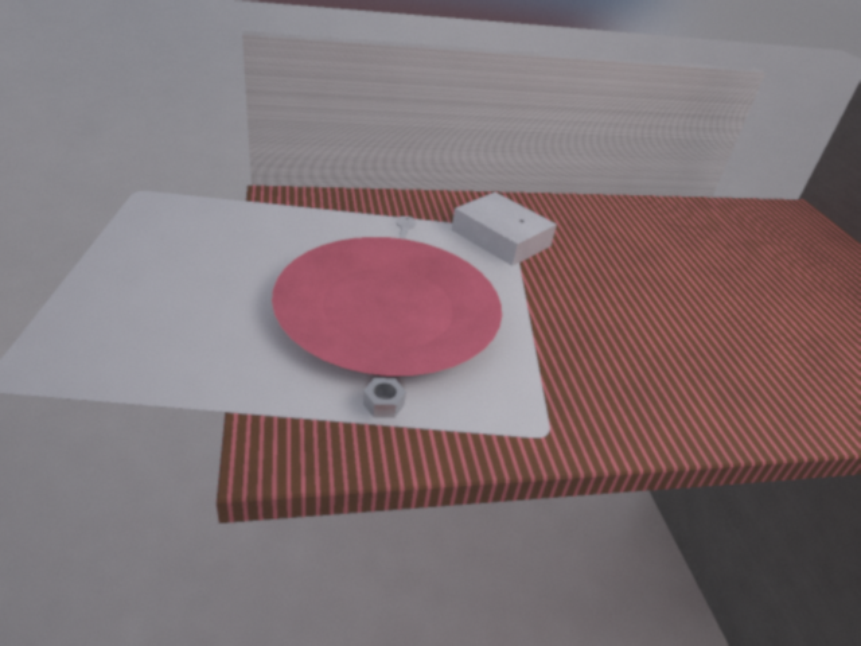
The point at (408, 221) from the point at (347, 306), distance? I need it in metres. approximately 0.199 metres
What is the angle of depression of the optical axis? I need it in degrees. approximately 38°
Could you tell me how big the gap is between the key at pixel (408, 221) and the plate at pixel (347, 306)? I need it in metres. approximately 0.023 metres
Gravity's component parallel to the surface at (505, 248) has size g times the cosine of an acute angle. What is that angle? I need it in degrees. approximately 0°
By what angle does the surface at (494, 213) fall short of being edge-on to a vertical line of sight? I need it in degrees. approximately 90°
